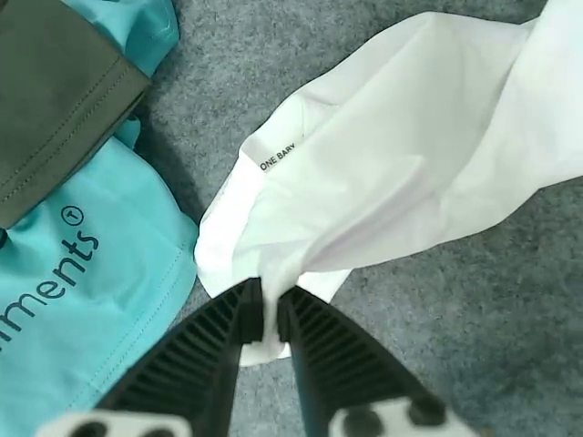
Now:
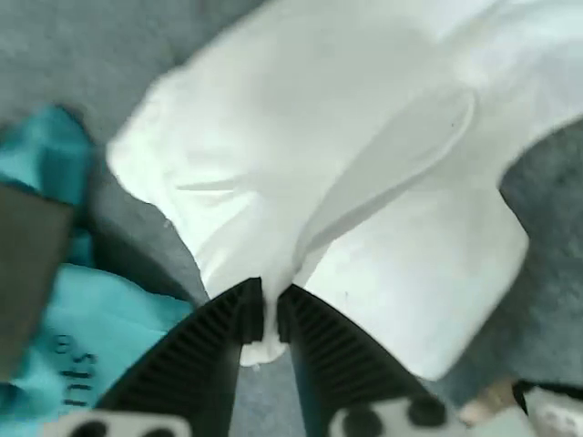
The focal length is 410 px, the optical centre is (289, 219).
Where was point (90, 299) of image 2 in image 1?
[120, 183]
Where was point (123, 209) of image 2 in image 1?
[183, 113]
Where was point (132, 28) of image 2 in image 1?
out of view
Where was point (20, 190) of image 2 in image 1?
[103, 42]
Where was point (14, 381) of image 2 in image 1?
[9, 231]
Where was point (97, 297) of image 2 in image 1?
[128, 183]
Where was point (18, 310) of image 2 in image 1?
[48, 160]
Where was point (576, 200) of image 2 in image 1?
out of view
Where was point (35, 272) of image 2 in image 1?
[83, 130]
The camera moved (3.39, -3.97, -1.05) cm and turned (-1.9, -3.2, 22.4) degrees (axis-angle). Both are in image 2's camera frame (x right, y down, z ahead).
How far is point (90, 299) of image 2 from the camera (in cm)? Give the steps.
Match in image 1: (120, 183)
Lens distortion: small
Without the rotation = (120, 183) rotated by (1.9, 3.2, -22.4) degrees = (142, 232)
Parallax in y = 232 − 299 = -67 px
Pixels from centre = 232 − 219 = 13 px
Depth = (focal length × move down − pixels from centre × move ahead) / parallax = (410 × (-3.97) − 13 × (-1.05)) / (-67) = (-1627.7 − (-13.65)) / (-67) = -1614.05 / (-67) = 24.1 cm
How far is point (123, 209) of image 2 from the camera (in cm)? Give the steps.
Match in image 1: (183, 113)
Lens distortion: small
Without the rotation = (183, 113) rotated by (1.9, 3.2, -22.4) degrees = (171, 144)
Parallax in y = 144 − 209 = -65 px
Pixels from centre = 144 − 219 = -75 px
Depth = (focal length × move down − pixels from centre × move ahead) / parallax = (410 × (-3.97) − (-75) × (-1.05)) / (-65) = (-1627.7 − 78.75) / (-65) = -1706.45 / (-65) = 26.3 cm
